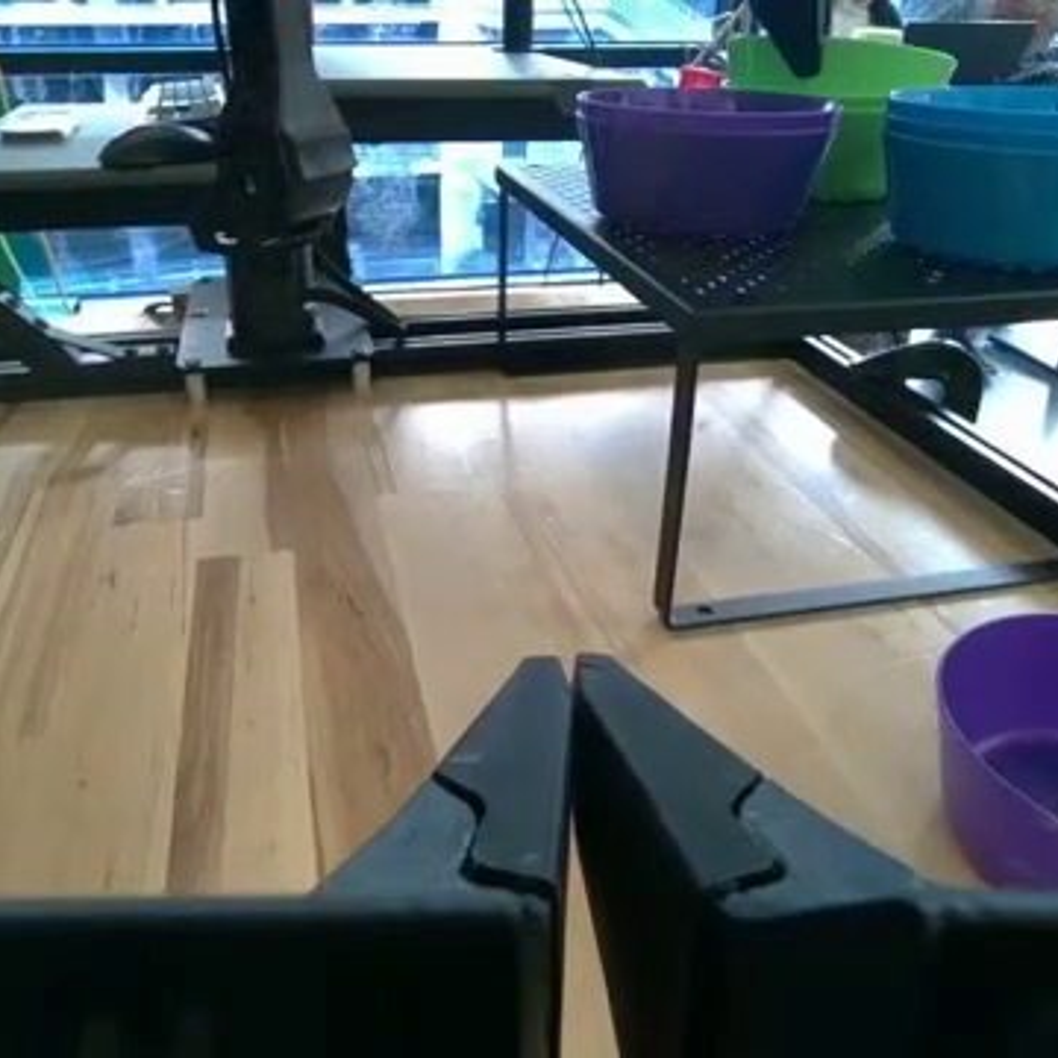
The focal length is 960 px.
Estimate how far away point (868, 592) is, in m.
0.422
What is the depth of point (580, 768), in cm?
8.9
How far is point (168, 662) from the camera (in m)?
0.377
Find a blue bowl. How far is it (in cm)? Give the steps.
Location: (1044, 210)
Endpoints: (1036, 269), (1041, 152)
Size in pixels = √((1041 − 1036)² + (269 − 152)²) = 117 px
Real size ≈ 4.5 cm
Depth = focal length × real size ÷ size in pixels = 960 × 4.5 ÷ 117 = 36.9 cm
